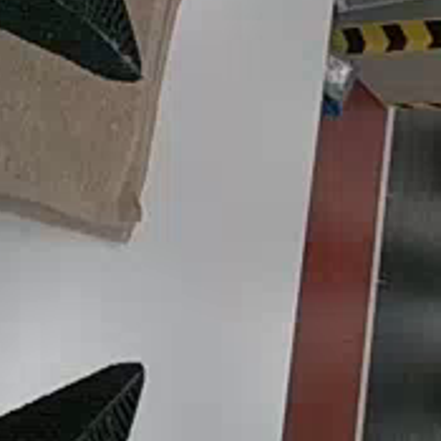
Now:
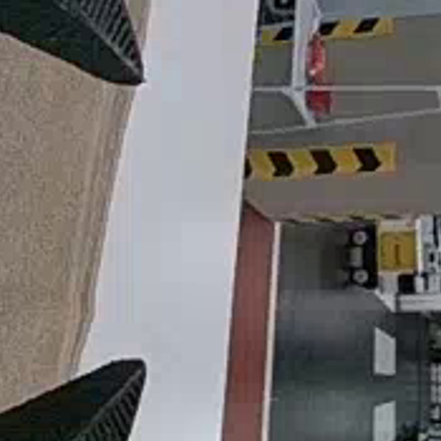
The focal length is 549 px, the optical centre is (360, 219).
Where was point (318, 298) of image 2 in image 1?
[429, 197]
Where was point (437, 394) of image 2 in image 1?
out of view
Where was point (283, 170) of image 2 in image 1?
[397, 43]
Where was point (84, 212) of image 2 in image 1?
out of view
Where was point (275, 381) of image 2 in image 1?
[383, 265]
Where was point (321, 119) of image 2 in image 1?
out of view
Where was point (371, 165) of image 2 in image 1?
out of view
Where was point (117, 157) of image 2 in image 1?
out of view
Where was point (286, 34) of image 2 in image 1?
out of view
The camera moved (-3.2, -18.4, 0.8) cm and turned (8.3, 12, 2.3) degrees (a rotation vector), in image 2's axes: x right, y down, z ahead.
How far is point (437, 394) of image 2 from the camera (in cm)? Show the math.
Same point in image 1: out of view, so can't triangulate
Depth ≈ 1202.0 cm
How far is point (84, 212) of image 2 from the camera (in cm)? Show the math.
Same point in image 1: out of view, so can't triangulate
Depth ≈ 37.2 cm
